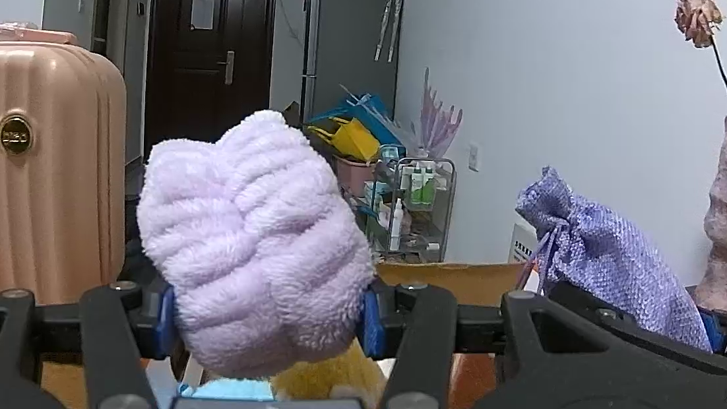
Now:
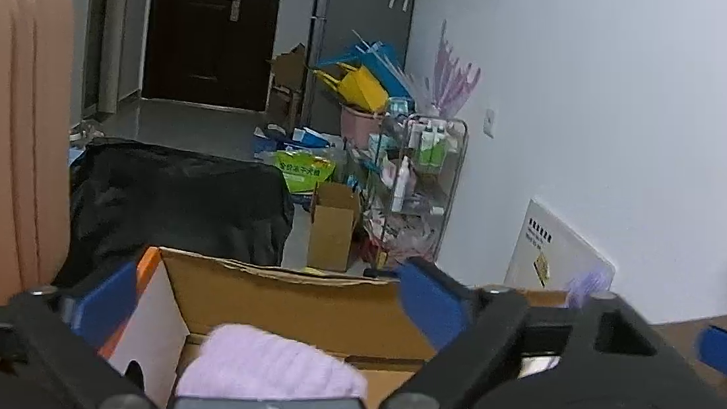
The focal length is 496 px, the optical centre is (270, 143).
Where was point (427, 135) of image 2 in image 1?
[416, 176]
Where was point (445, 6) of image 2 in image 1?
[426, 54]
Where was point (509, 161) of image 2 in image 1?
[494, 192]
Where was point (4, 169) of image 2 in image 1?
[94, 191]
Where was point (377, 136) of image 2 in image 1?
[372, 183]
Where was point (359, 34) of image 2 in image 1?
[348, 88]
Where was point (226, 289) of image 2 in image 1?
hidden
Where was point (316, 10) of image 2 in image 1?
[306, 69]
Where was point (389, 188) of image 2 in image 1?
[386, 229]
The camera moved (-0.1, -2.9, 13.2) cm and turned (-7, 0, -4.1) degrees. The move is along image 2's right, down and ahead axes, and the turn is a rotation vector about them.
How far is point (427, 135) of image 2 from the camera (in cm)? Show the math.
Same point in image 1: (416, 176)
Lens distortion: small
Corrected for the turn = (416, 176) rotated by (7, 0, 4.1) degrees = (415, 126)
Disparity in x = 415 − 427 = -12 px
Pixels from centre = 415 − 270 = 145 px
Depth = (focal length × move right − pixels from centre × move ahead) / disparity = (496 × (-0.1) − 145 × 13.2) / (-12) = (-49.6 − 1914) / (-12) = -1963.6 / (-12) = 163.6 cm
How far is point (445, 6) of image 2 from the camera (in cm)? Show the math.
Same point in image 1: (426, 54)
Lens distortion: too large to triangulate
Depth ≈ 213.9 cm
